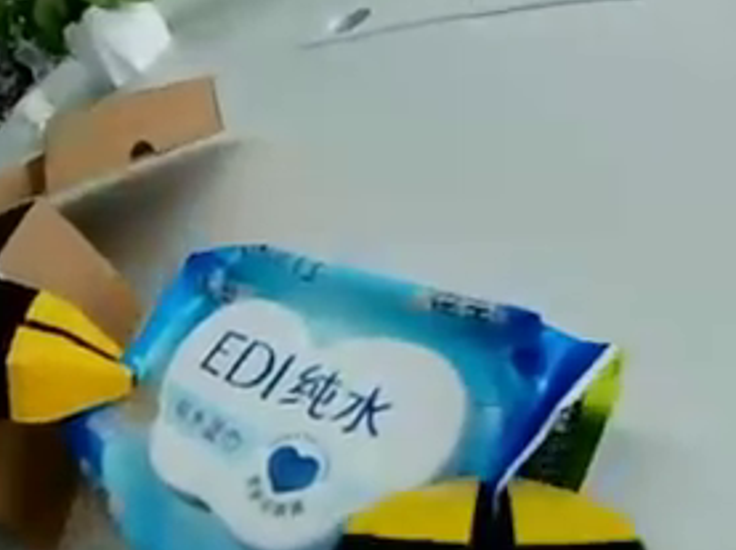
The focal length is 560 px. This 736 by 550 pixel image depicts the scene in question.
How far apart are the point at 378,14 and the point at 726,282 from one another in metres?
0.38

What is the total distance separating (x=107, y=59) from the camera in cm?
70.7

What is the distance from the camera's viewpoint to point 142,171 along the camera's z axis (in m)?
0.46

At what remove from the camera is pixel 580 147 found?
225mm

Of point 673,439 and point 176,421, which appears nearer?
point 673,439

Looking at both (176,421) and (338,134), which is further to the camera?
(338,134)

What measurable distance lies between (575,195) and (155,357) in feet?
0.57

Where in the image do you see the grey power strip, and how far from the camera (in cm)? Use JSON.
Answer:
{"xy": [479, 9], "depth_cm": 36.1}

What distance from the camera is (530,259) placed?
201 millimetres

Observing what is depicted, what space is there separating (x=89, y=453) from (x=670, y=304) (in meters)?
0.21

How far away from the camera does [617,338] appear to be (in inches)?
6.42

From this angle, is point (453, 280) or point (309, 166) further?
point (309, 166)

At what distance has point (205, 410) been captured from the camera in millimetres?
169

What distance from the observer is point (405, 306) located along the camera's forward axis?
157 mm

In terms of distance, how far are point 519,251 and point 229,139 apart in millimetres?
270

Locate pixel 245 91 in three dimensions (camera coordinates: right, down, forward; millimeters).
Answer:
(-109, -152, 455)

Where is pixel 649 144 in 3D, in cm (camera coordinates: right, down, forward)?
(11.5, -5.3, 20.6)

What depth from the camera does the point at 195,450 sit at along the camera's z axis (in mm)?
159
